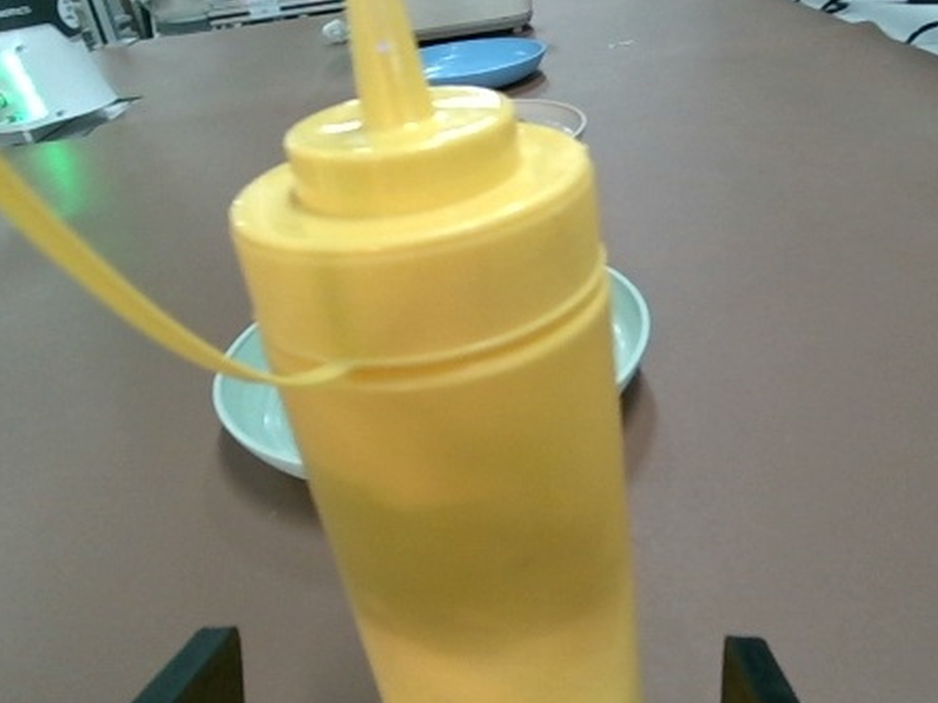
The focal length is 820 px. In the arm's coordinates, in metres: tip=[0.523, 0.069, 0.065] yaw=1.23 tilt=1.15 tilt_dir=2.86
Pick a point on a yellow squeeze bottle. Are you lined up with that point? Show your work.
Yellow squeeze bottle: at (463, 482)
Going straight down, the gripper lands at: (490, 653)
Offset right in the image ≈ 0.006 m (measured parallel to the ground, though from here the point appears left of the landing spot)
Offset up in the image ≈ -0.017 m (measured parallel to the ground, though from here the point appears above the landing spot)
Image right, in the arm's axes = (cos(yaw), sin(yaw)) = (cos(1.23), sin(1.23)) = (0.334, 0.942)
Image up, in the arm's axes = (-sin(yaw), cos(yaw)) = (-0.942, 0.334)
Move = offset right × image right + offset up × image up = 0.006 × (0.334, 0.942) + (-0.017) × (-0.942, 0.334) = (0.018, 0.000) m
New position = tip + move = (0.523, 0.069) + (0.018, 0.000) = (0.541, 0.069) m
Length of the move = √(0.018² + 0.000²) = 0.018 m
Lined up (within 0.02 m)? 0.018 < 0.02, so yes
